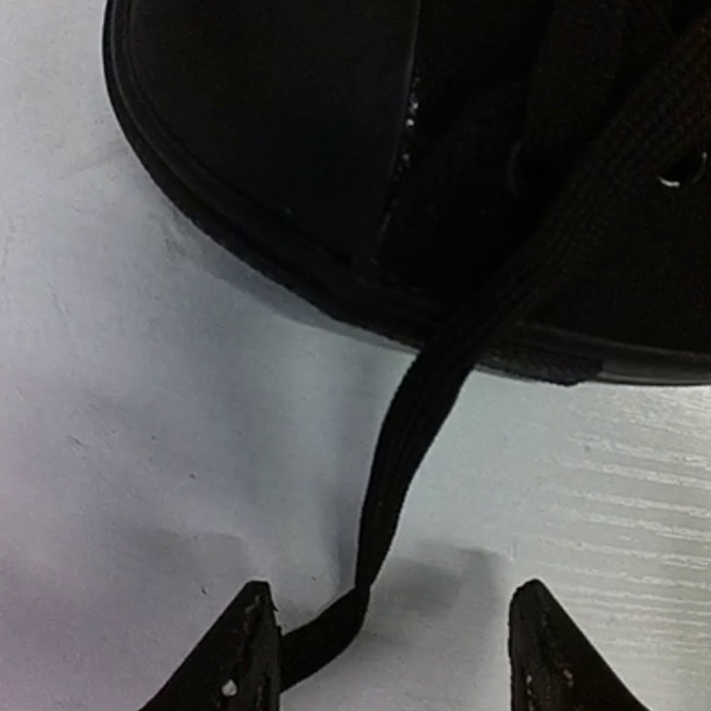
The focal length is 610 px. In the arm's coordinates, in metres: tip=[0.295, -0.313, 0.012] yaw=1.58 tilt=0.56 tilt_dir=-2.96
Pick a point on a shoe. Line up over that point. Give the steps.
Shoe: pixel (556, 129)
Spot straight below the gripper: (410, 578)
Offset right in the picture: about 0.022 m
Offset up in the picture: about 0.069 m
Picture right, in the arm's axes = (cos(yaw), sin(yaw)) = (cos(1.58), sin(1.58)) = (-0.009, 1.000)
Picture up, in the arm's axes = (-sin(yaw), cos(yaw)) = (-1.000, -0.009)
Move = offset right * picture right + offset up * picture up = 0.022 * (-0.009, 1.000) + 0.069 * (-1.000, -0.009) = (-0.069, 0.021) m
Target = tip + move = (0.295, -0.313) + (-0.069, 0.021) = (0.226, -0.292) m
Distance to move = sqrt((-0.069)^2 + 0.021^2) = 0.072 m
Lined up to begin with (within 0.02 m)? 0.072 >= 0.02, so no
